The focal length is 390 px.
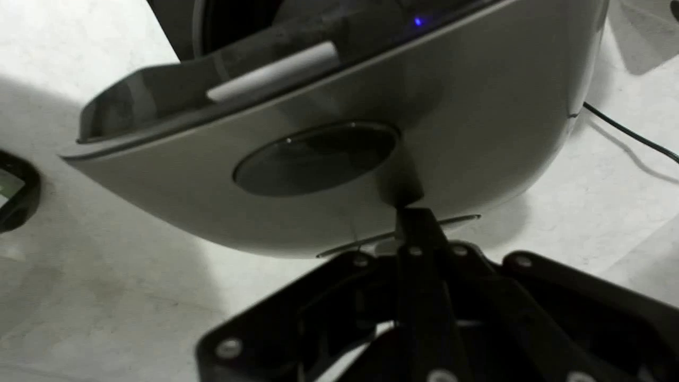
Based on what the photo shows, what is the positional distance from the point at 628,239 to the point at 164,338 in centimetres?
75.9

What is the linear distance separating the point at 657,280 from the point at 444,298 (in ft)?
2.15

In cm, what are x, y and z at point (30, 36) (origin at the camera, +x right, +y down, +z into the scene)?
(-33.5, -16.7, 41.8)

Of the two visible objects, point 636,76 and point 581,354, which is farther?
point 636,76

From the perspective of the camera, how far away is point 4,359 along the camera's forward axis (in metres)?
0.55

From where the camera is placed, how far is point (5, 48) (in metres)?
0.43

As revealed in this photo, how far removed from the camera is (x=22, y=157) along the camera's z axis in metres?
0.51

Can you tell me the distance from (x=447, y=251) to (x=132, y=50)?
1.428ft

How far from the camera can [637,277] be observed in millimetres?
600

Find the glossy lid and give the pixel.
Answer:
(297, 223)

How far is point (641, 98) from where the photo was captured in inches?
18.14

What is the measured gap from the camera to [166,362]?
2.056 ft

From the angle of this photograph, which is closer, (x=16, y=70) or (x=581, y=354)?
(x=581, y=354)

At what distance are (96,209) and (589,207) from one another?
71.4 centimetres

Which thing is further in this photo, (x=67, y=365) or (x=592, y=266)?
(x=592, y=266)

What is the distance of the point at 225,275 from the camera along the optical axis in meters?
0.65

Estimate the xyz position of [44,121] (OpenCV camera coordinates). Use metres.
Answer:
(-0.367, -0.087, 0.479)

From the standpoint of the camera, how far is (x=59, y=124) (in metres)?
0.48
